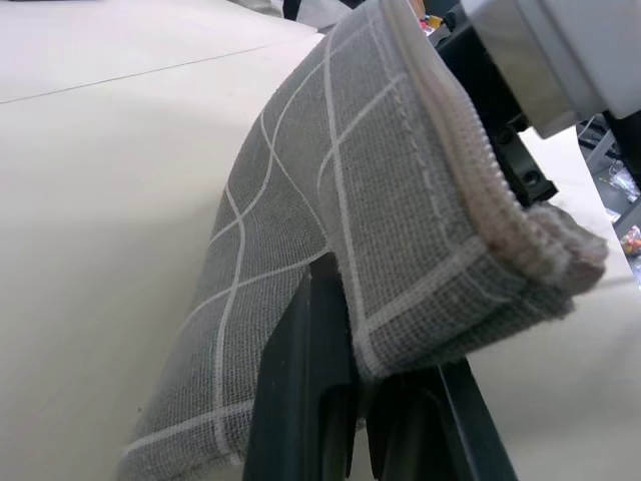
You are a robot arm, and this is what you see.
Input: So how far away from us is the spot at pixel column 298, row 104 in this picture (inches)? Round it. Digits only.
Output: 5
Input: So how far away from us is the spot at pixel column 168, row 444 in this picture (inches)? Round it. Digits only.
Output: 3
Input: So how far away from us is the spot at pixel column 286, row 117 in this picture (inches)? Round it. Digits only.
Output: 5
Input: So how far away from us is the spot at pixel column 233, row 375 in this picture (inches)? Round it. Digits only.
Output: 3
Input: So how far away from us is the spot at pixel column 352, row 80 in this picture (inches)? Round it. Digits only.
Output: 3
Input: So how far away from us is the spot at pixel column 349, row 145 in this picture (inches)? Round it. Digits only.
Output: 3
